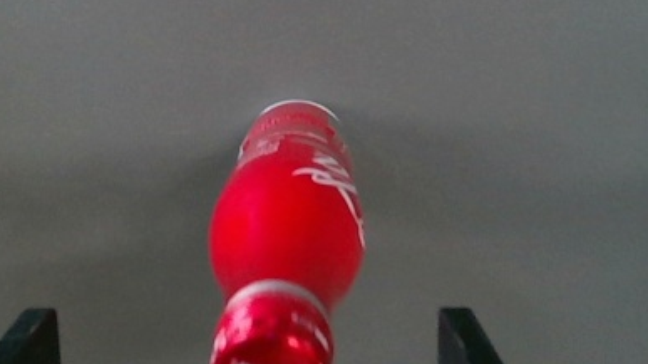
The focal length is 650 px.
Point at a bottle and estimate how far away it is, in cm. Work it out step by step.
Position in the image: (287, 222)
Edges: (213, 266), (359, 266)
Span in the image = 359 - 213 = 146 px
Real span ≈ 3.8 cm
Distance from the camera = focal length · real span / span in the image = 650 · 3.8 / 146 = 16.9 cm
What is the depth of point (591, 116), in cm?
30.4
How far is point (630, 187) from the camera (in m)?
0.310
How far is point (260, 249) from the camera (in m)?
0.156
